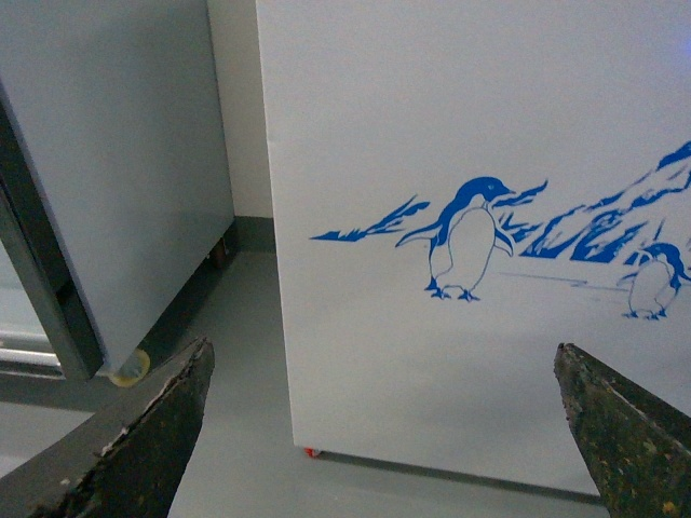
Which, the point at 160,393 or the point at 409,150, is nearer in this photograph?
the point at 160,393

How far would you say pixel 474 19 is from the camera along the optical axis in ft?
0.952

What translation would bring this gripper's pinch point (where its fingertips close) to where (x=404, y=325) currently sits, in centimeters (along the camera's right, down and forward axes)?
(4.9, 3.8, 32.4)

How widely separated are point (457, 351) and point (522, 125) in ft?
0.721

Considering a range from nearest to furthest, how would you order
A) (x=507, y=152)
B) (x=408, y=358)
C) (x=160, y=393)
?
(x=160, y=393) < (x=507, y=152) < (x=408, y=358)

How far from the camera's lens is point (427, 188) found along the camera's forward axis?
1.160ft

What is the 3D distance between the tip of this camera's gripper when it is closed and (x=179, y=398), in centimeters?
4.5

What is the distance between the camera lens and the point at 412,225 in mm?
370

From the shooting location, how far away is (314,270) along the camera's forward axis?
41.3cm

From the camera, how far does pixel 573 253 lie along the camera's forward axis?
35.9 cm

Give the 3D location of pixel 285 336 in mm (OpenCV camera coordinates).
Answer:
(-64, 76, 463)

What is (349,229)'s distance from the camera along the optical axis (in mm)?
384

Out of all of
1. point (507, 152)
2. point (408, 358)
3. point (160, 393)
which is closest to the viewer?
point (160, 393)

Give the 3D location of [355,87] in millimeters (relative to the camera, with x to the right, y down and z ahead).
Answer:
(8, -134, 326)

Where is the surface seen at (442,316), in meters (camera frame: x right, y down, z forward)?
(0.092, 0.049, 0.411)

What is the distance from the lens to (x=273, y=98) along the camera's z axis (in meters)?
0.339

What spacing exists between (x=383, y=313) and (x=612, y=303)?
203 mm

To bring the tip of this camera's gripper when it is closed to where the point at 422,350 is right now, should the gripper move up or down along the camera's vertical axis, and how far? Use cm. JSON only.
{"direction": "down", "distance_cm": 6.5}

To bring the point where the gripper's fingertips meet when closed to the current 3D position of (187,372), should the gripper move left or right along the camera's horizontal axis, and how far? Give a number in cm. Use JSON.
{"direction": "left", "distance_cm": 4.0}

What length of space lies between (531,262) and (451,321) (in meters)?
0.091

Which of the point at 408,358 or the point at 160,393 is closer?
the point at 160,393

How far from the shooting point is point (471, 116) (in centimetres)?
32.0

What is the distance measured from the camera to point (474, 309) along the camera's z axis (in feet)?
1.314

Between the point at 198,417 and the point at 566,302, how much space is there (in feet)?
1.211

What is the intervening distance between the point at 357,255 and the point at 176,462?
31.9cm

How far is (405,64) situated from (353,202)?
4.54 inches
